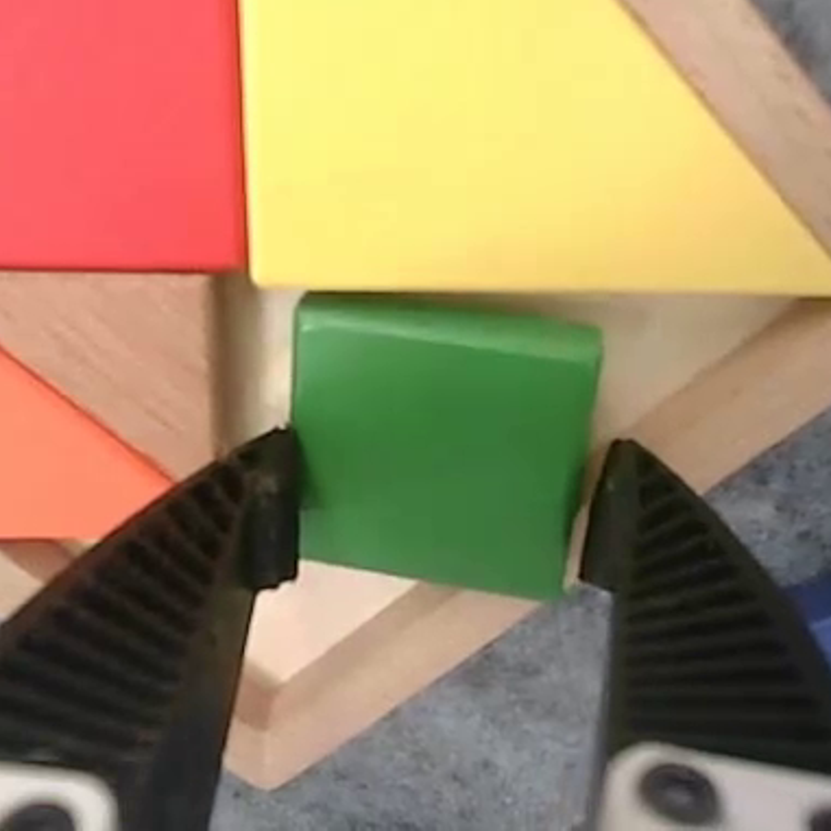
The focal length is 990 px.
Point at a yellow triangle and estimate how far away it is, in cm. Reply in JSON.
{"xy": [472, 70], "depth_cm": 10.8}
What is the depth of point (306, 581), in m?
0.15
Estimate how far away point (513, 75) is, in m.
0.11
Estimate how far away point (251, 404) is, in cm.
13.6
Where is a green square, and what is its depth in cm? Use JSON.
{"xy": [439, 404], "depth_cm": 11.8}
